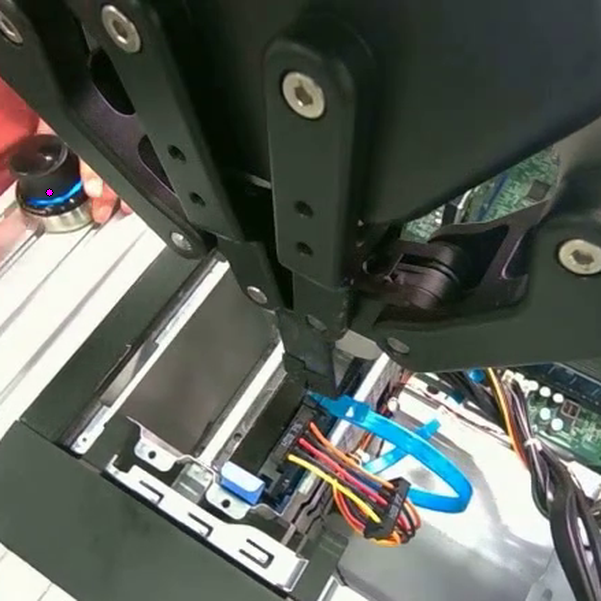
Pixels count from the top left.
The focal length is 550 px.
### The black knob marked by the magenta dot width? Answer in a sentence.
The breadth of the black knob marked by the magenta dot is about 5.0 centimeters.

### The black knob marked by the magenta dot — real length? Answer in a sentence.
Physically, the black knob marked by the magenta dot is about 7.8 centimeters in length.

